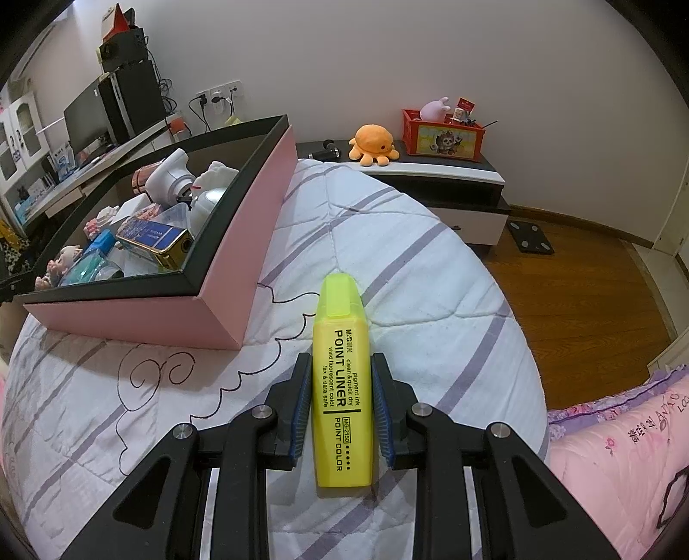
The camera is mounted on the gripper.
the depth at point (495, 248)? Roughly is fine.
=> Around 115 cm.
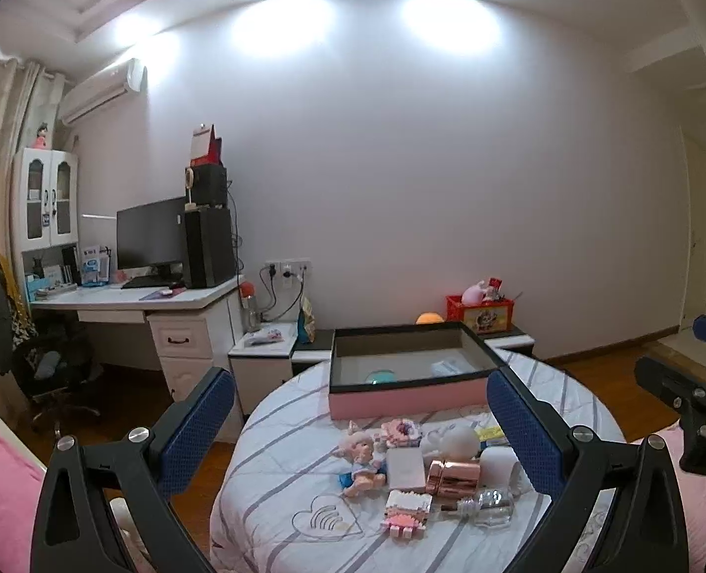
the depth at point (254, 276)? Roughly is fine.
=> Around 161 cm.
